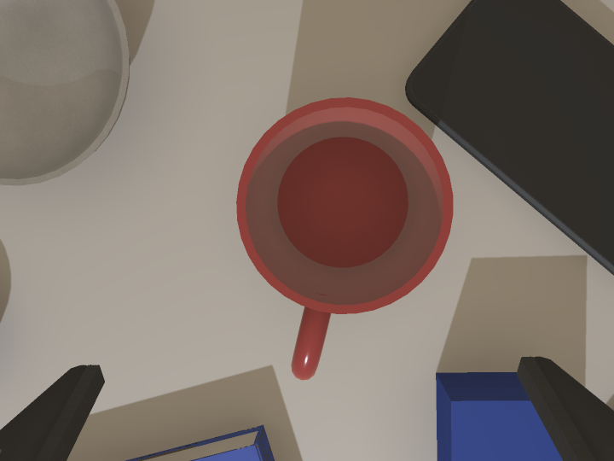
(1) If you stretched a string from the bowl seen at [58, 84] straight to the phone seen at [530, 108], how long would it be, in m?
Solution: 0.226 m
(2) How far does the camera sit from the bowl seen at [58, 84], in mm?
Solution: 224 mm
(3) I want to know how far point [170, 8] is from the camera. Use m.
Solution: 0.221 m
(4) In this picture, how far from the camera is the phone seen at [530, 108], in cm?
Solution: 20.5 cm
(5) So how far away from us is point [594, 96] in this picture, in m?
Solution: 0.202 m
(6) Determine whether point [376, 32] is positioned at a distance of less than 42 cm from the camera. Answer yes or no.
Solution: yes
